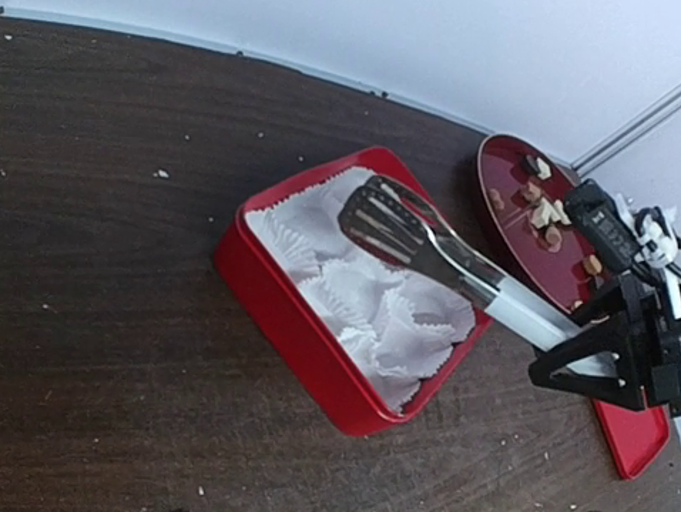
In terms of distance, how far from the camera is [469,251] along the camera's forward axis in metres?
0.295

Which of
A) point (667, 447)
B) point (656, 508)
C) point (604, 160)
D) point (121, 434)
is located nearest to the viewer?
point (121, 434)

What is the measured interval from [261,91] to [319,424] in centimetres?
32.5

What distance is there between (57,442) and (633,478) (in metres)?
0.623

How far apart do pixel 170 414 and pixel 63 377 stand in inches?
2.83

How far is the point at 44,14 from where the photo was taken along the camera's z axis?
385mm

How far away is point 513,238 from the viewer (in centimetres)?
57.6

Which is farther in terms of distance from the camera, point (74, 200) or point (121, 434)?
point (74, 200)

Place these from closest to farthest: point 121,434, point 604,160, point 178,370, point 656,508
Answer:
1. point 121,434
2. point 178,370
3. point 656,508
4. point 604,160

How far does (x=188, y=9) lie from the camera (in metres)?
0.448

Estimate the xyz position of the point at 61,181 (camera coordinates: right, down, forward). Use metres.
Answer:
(-0.205, -0.057, 0.313)

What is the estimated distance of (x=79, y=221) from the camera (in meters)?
0.307

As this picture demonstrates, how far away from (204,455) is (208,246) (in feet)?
0.502

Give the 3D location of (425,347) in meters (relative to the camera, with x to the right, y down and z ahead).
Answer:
(0.069, 0.074, 0.383)

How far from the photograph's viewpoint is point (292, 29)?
0.508 m

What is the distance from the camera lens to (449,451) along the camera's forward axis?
373mm

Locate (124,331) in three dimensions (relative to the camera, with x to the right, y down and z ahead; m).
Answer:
(-0.141, 0.047, 0.290)

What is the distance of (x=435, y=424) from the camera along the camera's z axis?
379mm

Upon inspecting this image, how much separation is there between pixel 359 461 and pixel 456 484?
9.6 cm

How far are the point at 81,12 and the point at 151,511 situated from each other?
45.8 cm

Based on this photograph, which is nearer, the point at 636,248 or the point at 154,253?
the point at 636,248

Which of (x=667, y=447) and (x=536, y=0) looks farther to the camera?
(x=667, y=447)

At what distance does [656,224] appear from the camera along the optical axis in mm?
226
